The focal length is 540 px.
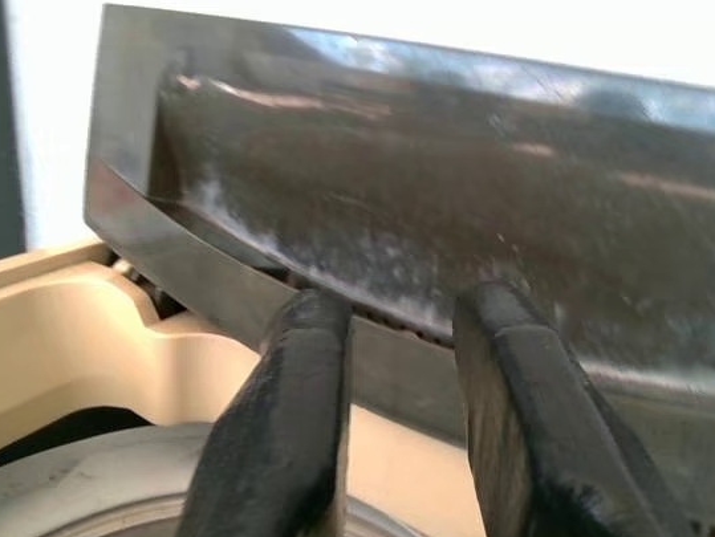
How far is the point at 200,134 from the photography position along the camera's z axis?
31.3cm

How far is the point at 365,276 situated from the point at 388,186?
4.7cm

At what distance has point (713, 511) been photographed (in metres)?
0.203

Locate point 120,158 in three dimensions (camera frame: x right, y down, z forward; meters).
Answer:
(-0.149, -0.069, 0.338)

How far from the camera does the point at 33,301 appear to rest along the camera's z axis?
0.323 meters

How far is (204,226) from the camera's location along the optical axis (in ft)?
1.051

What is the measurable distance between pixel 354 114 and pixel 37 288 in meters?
0.217

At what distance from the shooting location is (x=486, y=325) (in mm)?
80

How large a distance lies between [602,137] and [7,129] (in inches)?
25.25

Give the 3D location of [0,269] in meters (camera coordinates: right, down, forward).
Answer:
(-0.215, 0.001, 0.326)

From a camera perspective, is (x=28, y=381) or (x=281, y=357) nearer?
(x=281, y=357)

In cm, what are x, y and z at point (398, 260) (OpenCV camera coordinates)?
(2.0, -0.4, 26.3)

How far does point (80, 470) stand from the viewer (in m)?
0.338

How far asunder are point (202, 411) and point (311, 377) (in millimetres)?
288

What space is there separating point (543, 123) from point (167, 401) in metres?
0.263

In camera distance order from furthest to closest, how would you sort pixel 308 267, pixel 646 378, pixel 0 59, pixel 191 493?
pixel 0 59, pixel 308 267, pixel 646 378, pixel 191 493

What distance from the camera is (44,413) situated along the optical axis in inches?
13.53

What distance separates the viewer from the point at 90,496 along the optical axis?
332 mm

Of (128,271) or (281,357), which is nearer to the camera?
(281,357)

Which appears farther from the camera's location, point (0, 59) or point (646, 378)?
point (0, 59)

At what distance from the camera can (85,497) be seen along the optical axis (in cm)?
33.0

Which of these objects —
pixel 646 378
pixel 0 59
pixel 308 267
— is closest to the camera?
pixel 646 378
